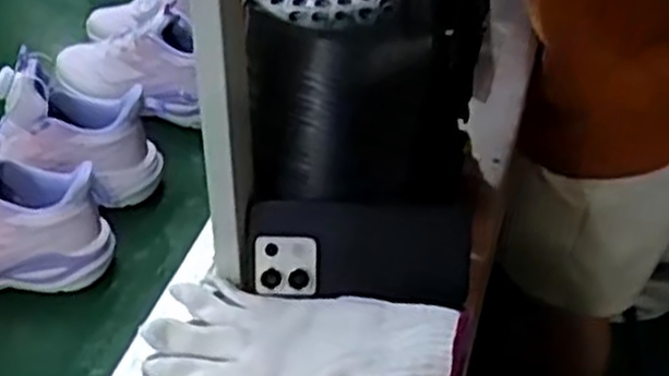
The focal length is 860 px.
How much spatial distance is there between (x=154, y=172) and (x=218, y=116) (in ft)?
0.838

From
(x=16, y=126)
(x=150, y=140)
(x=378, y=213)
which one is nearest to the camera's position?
(x=378, y=213)

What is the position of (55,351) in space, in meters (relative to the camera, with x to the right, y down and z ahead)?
(-0.225, 0.131, 0.663)

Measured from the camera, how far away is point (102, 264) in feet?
2.276

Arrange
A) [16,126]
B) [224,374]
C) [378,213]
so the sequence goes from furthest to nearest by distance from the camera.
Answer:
[16,126] → [378,213] → [224,374]

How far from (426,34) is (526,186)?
0.590m

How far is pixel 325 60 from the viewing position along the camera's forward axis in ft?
2.069

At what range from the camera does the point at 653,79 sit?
3.783 feet

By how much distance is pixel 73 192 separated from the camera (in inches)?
26.03

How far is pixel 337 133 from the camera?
0.640 metres

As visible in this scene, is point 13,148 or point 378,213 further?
point 13,148

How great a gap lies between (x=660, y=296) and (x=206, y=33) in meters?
1.328

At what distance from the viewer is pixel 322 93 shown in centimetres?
63.6

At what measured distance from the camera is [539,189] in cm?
109.8

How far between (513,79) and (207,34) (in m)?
0.551

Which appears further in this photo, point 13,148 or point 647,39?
point 647,39

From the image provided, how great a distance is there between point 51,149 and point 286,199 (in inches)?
9.50

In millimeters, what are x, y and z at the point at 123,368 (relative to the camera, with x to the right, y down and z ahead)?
(-151, 129, 593)

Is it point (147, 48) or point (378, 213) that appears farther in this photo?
point (147, 48)

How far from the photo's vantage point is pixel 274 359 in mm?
585

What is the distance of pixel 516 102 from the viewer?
102.5 cm

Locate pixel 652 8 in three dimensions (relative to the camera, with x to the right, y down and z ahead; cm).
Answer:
(36.0, -20.3, 105.5)

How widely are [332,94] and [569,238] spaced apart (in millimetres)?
495
